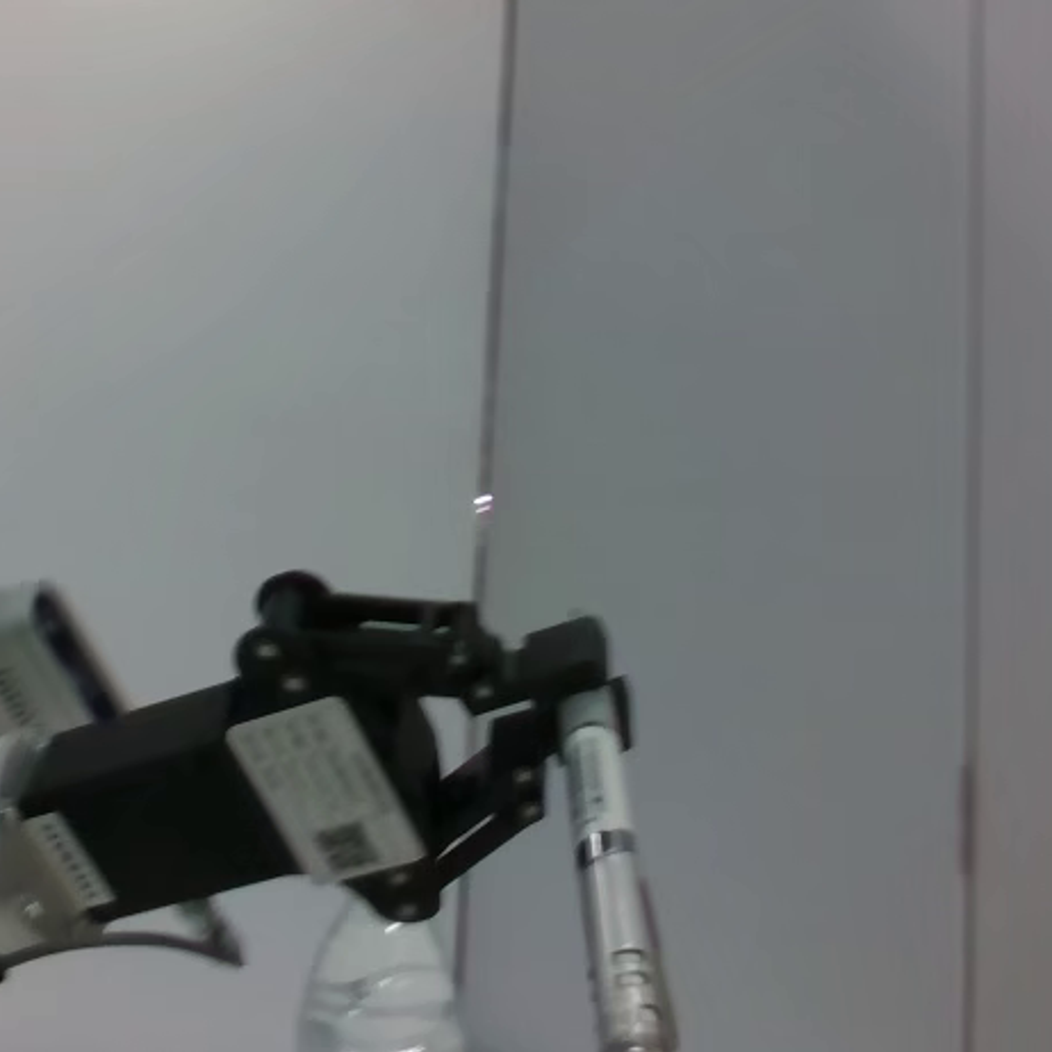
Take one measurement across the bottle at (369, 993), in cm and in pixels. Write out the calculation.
Actual span ≈ 5.1 cm
Edges: (306, 993), (454, 993)
Span in pixels = 454 − 306 = 148 px
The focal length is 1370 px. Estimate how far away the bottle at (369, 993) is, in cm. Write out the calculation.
Depth = focal length × actual span ÷ span in pixels = 1370 × 5.1 ÷ 148 = 47.2 cm
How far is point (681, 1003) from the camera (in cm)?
75.8
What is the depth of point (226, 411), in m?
0.889
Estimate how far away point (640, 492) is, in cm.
83.7
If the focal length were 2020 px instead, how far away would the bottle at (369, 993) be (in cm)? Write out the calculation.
Depth = focal length × actual span ÷ span in pixels = 2020 × 5.1 ÷ 148 = 69.6 cm
